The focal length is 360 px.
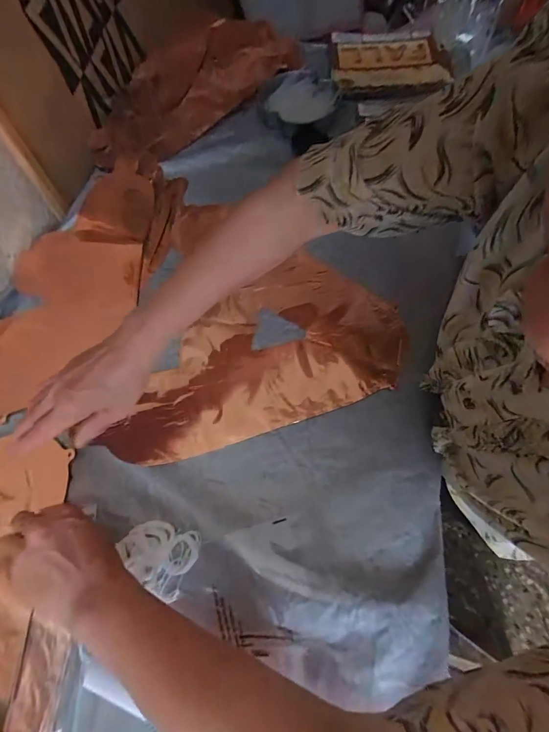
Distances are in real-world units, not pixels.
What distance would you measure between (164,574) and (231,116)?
2.364 ft

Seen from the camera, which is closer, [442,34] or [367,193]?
[367,193]

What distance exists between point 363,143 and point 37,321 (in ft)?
1.560

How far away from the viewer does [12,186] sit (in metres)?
0.533

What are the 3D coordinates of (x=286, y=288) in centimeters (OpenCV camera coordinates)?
(1.7, -11.0, 51.4)

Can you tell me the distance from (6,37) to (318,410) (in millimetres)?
732

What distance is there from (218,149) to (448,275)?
1.433ft

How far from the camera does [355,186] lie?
30.4 cm

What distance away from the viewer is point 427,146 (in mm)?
266

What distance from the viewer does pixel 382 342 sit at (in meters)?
0.469

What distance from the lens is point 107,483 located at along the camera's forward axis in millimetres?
418

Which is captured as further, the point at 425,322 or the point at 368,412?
the point at 425,322

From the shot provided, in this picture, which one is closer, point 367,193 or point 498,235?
point 498,235

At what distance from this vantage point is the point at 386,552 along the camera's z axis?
37.8 cm

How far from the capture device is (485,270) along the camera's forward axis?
290 mm

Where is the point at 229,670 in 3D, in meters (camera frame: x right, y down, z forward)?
(-0.031, 0.212, 0.250)

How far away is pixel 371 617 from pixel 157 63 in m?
0.930

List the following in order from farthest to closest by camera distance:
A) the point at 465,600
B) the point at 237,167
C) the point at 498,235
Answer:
the point at 465,600, the point at 237,167, the point at 498,235

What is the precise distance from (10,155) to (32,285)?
0.186m

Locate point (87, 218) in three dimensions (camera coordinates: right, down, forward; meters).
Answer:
(-0.297, -0.234, 0.570)

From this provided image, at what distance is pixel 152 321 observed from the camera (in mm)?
340

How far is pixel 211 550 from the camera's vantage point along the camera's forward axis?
0.384m

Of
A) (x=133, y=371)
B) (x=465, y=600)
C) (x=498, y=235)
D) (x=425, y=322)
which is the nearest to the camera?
(x=498, y=235)
